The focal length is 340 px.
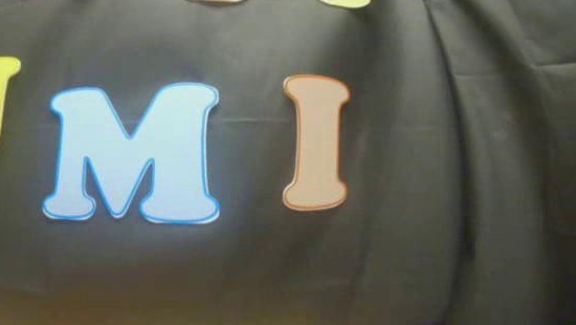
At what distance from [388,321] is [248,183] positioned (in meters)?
0.488

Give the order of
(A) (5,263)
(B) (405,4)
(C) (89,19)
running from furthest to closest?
(B) (405,4)
(C) (89,19)
(A) (5,263)

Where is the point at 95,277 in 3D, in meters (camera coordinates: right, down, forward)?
(-0.372, 0.264, 0.553)

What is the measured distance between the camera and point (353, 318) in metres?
0.688

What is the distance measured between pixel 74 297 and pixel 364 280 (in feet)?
2.071

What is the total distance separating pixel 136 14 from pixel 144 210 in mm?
552

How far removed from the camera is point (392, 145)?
773 millimetres

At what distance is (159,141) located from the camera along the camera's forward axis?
0.637 meters

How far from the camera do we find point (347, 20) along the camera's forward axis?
0.843m

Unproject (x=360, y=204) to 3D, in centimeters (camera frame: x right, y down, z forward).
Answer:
(16.6, 10.1, 73.4)

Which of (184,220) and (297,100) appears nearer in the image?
(184,220)

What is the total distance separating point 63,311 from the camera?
0.516 m

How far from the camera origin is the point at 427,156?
0.779m

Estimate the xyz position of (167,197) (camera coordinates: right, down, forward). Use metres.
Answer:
(-0.233, 0.077, 0.616)

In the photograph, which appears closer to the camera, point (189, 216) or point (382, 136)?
point (189, 216)

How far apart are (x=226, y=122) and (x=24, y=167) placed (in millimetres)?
456

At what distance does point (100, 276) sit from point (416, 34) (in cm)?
107.5

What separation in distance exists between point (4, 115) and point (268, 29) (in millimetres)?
676

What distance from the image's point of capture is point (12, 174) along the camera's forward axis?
1.763 feet

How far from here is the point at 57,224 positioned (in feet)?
1.808

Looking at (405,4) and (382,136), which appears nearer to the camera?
(382,136)

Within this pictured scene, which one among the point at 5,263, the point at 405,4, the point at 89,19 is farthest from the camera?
the point at 405,4

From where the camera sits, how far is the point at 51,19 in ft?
2.115
